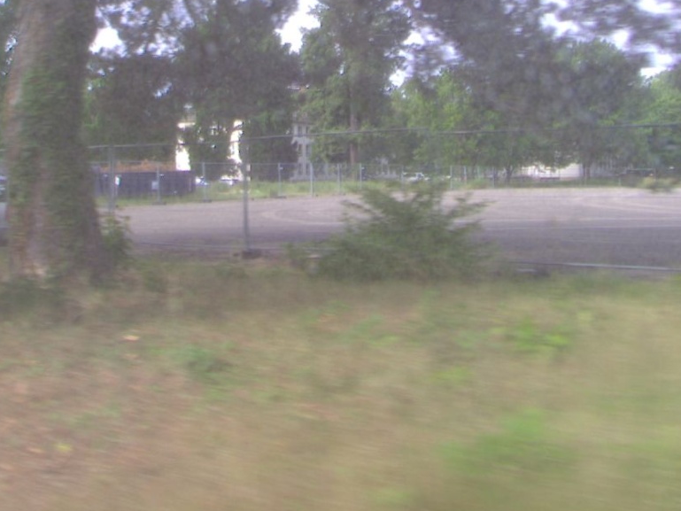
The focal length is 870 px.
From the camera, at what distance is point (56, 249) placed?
26.1 feet

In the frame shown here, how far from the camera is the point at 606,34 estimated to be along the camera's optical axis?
27.7ft

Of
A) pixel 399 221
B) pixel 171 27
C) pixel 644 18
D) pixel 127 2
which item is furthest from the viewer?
pixel 127 2

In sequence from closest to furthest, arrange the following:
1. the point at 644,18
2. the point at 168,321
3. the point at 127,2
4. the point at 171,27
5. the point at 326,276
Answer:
the point at 168,321 < the point at 644,18 < the point at 326,276 < the point at 171,27 < the point at 127,2

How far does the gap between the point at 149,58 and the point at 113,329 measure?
11564mm

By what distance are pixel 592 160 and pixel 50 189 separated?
19.1ft

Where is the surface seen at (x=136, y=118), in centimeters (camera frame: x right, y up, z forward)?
(-377, 242, 1571)

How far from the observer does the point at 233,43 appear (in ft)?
48.5

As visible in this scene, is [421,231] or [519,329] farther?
[421,231]

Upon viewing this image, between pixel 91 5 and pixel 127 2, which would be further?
pixel 127 2

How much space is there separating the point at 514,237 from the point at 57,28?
1298cm

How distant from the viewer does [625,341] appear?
19.4ft

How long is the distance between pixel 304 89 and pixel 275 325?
10122mm

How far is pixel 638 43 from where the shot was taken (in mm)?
9022

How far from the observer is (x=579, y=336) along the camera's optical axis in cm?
567

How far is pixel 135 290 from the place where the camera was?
27.4 ft

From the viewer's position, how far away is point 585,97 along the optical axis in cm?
973

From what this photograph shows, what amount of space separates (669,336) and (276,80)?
35.6 feet

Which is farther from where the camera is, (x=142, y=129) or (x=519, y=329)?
(x=142, y=129)

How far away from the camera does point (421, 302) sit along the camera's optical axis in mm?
7455

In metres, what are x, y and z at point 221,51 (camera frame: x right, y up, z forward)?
(-2.01, 3.29, 14.33)

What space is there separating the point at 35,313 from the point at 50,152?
2.28 meters

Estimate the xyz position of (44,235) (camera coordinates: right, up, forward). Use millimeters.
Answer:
(-2755, 177, 7929)
